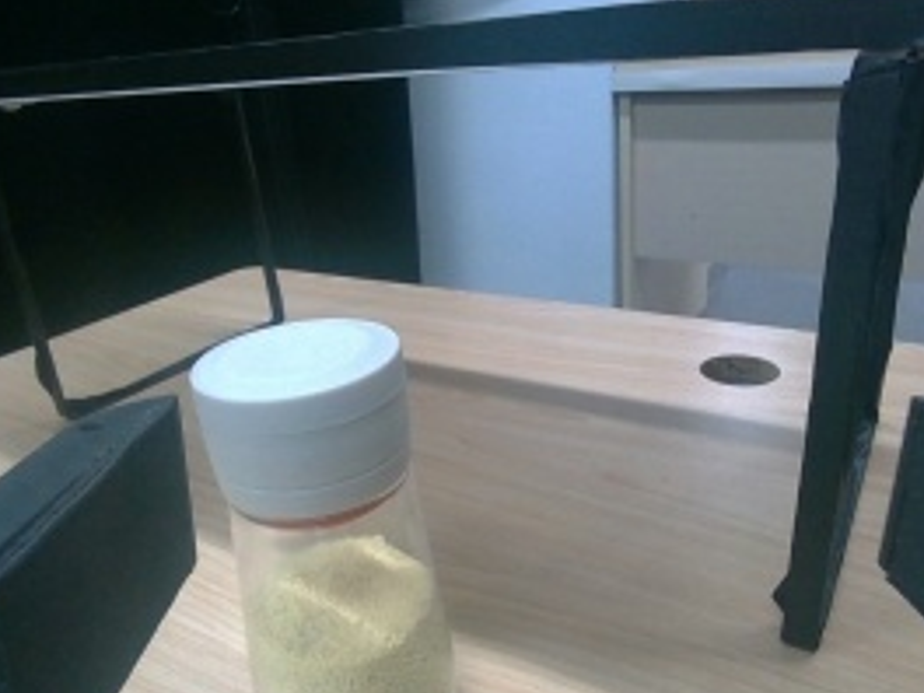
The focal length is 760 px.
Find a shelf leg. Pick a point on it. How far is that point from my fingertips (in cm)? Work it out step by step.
Where the fingertips would meet: at (528, 419), depth: about 11.2 cm
Shelf leg: at (845, 341), depth: about 26.1 cm
Ahead = object depth - fingertip depth = 26.1 - 11.2 = 14.9 cm
Right of the fingertips: about 12.1 cm
Down from the fingertips: about -1.8 cm
Total distance = sqrt(ahead^2 + right^2 + down^2) = sqrt(14.9^2 + 12.1^2 + (-1.8)^2) = 19.3 cm
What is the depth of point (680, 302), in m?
2.19
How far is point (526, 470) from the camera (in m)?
0.48
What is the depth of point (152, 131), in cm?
153.6
